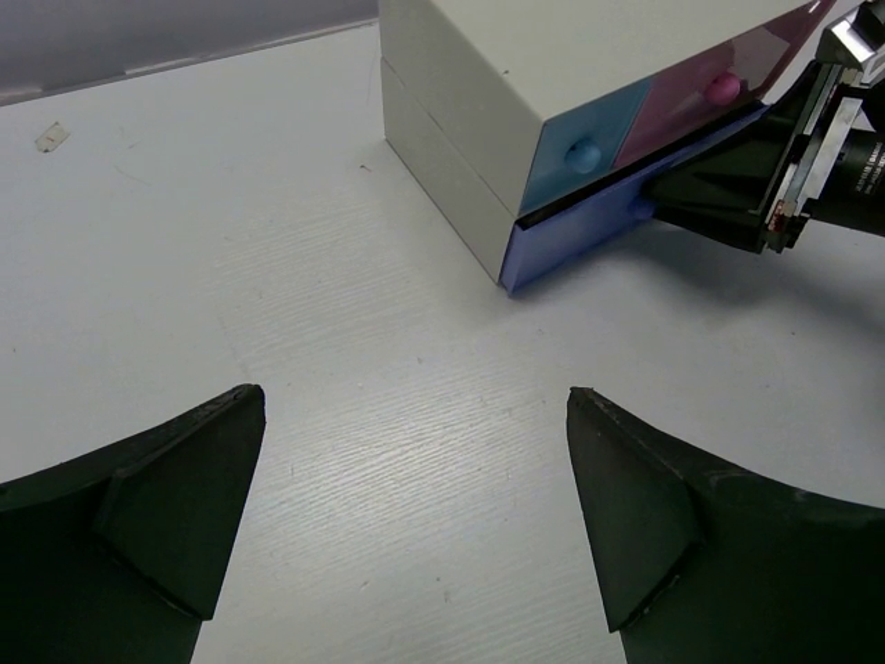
What's the distance from my viewpoint to the pink drawer at (736, 72), in centimeters? Leave out the unit.
33.6
The pink drawer at (736, 72), left or right of the fingertips, and how much, in centimeters? Leave out the unit. Use signs: + is right.
+19.4
